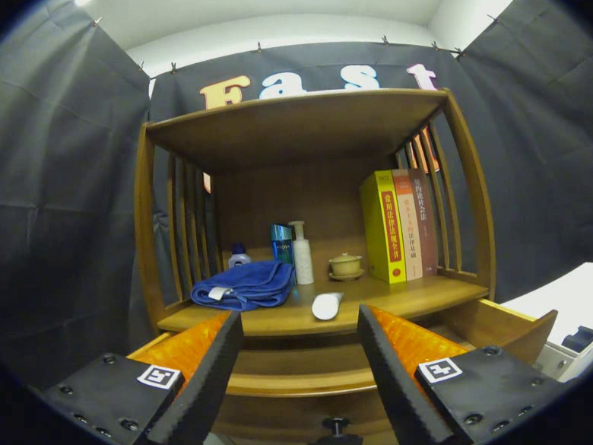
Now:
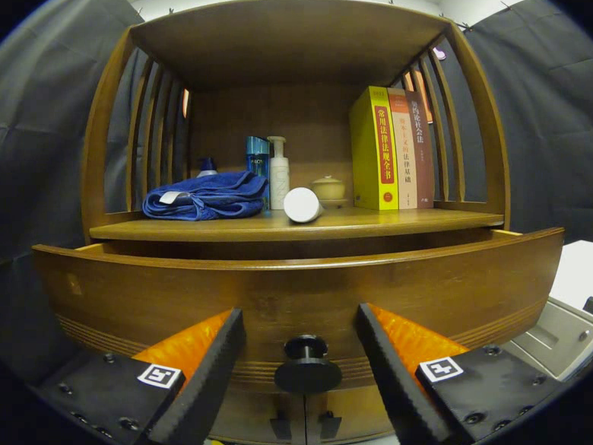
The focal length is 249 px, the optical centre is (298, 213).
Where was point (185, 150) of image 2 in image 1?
[214, 228]
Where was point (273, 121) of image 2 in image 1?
[290, 200]
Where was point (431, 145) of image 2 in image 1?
[432, 214]
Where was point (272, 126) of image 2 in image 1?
[290, 206]
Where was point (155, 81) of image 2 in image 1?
[180, 176]
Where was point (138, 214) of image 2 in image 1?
[189, 302]
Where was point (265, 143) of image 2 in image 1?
[287, 229]
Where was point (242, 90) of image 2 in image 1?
[258, 171]
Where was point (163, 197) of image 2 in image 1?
[210, 293]
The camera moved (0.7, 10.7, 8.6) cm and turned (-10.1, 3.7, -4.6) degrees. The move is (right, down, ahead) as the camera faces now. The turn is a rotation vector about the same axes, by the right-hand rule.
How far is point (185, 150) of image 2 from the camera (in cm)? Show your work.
Match in image 1: (214, 228)
Lens distortion: too large to triangulate
Depth by eye ≈ 56.3 cm
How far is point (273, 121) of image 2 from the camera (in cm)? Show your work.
Match in image 1: (290, 200)
Lens distortion: too large to triangulate
Depth by eye ≈ 59.2 cm
